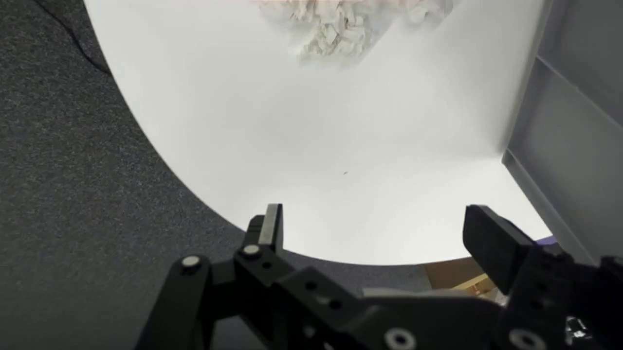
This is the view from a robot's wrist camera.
Operator: Camera-wise, the spot at (106, 117) or the spot at (272, 128), which is closer? Reply in plain English.
Robot: From the camera's viewpoint, the closer of the spot at (106, 117) and the spot at (272, 128) is the spot at (272, 128).
Operator: Which is farther from the spot the photo was taken from, the spot at (505, 236) or the spot at (196, 98)? Reply in plain English.
Robot: Looking at the spot at (505, 236) and the spot at (196, 98), the one further back is the spot at (196, 98).
Operator: Looking at this photo, is the spot at (232, 69) or the spot at (37, 171) farther from where the picture was taken? Reply in plain English.
Robot: Of the spot at (232, 69) and the spot at (37, 171), the more remote from the camera is the spot at (37, 171).
